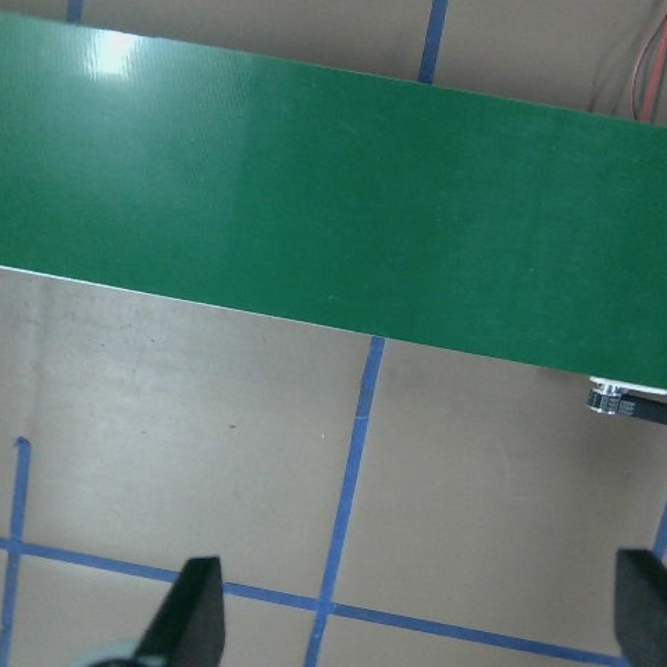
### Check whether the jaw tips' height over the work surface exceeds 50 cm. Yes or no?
No.

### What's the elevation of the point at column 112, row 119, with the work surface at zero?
It's 7.1 cm up.

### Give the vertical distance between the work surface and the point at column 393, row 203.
It's 7.2 cm up.

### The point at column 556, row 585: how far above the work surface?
Its height is 0.0 cm.

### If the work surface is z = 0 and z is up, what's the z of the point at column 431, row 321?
It's 7.3 cm up.

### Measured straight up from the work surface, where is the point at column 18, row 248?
Its height is 7.2 cm.

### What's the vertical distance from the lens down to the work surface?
The camera is at 45.8 cm.

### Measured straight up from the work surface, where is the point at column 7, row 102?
Its height is 7.1 cm.

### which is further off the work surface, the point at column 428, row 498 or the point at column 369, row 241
The point at column 369, row 241 is higher.

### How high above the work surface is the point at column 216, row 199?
Its height is 7.1 cm.

